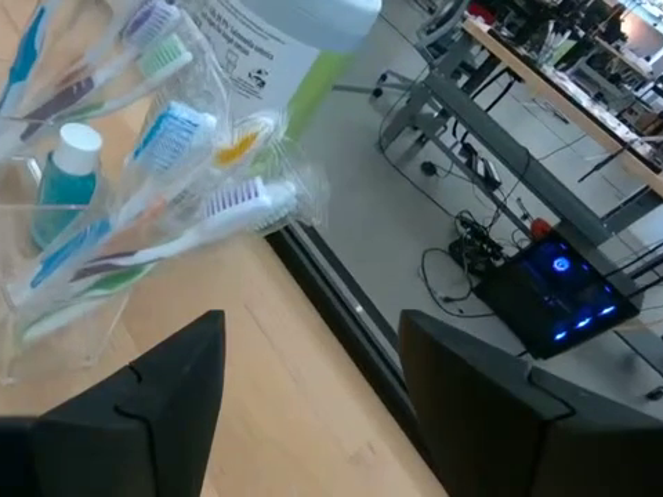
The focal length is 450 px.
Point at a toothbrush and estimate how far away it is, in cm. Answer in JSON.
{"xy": [35, 35], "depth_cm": 23.1}
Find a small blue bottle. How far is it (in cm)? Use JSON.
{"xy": [68, 184], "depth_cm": 25.2}
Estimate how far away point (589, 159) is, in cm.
217.3
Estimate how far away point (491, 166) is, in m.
2.525
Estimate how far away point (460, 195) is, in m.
2.809
